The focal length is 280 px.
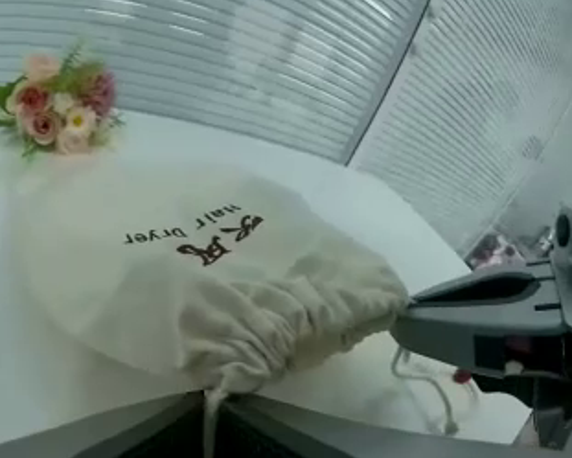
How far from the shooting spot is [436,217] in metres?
1.093

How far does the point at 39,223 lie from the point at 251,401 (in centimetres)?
19.3

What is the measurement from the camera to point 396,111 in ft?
2.271

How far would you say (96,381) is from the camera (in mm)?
106

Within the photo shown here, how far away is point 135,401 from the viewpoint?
0.361 feet

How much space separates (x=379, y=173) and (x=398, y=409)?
696 millimetres

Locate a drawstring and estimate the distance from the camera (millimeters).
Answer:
(210, 407), 90 millimeters

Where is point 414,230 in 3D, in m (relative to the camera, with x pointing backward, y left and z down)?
(-0.578, -0.265, 0.001)

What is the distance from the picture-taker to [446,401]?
0.228m

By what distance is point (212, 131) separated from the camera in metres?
0.489

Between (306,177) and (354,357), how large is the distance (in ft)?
1.142

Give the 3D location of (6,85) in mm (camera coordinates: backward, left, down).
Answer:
(-186, 286, -171)

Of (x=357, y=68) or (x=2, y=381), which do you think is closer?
(x=2, y=381)

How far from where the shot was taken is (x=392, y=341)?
0.839ft

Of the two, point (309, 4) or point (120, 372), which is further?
point (309, 4)

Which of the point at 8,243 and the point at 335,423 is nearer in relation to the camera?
the point at 335,423

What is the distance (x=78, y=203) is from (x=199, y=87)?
381mm

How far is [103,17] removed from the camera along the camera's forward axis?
323 mm
